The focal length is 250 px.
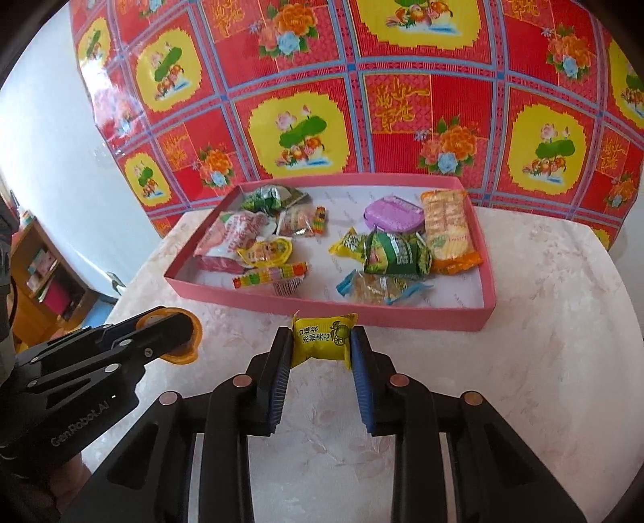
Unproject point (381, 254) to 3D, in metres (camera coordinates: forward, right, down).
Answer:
(0.168, 0.041, -0.010)

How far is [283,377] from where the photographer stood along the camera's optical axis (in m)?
0.091

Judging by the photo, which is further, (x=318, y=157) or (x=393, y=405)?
(x=318, y=157)

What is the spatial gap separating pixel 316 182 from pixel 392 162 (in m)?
0.094

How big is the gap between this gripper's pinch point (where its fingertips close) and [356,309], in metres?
0.034

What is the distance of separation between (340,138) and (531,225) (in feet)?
0.784

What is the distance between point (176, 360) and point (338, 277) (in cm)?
14.1

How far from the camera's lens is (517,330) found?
140 millimetres

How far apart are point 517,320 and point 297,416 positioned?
0.175m

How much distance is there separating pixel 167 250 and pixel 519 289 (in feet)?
1.342

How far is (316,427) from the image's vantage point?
130 mm

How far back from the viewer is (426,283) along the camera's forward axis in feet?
0.608

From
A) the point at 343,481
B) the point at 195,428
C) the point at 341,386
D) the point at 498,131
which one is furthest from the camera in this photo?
the point at 498,131

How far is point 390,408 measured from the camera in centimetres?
6.8

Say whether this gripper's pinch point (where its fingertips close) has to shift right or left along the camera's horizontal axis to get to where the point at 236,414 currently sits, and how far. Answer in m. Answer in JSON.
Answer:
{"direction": "left", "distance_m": 0.027}

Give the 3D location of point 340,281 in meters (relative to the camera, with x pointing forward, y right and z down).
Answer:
(0.205, 0.015, 0.009)

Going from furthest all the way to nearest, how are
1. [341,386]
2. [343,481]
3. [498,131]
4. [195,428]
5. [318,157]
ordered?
[318,157] → [498,131] → [341,386] → [343,481] → [195,428]

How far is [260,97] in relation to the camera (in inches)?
8.50

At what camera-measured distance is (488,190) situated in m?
0.232

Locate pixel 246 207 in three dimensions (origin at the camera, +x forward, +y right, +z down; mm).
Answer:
(269, -87, -71)

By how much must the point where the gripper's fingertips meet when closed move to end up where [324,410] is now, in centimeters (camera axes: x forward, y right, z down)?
(0.8, 0.0, 5.2)

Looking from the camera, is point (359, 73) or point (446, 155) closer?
point (359, 73)

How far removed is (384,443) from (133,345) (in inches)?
5.70

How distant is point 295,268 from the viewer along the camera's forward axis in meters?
0.172

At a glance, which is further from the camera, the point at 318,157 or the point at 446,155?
the point at 318,157

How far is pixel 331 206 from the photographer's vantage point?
28.2 centimetres

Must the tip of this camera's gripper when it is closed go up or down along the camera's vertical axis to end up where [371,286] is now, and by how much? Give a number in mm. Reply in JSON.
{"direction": "up", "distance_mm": 26}
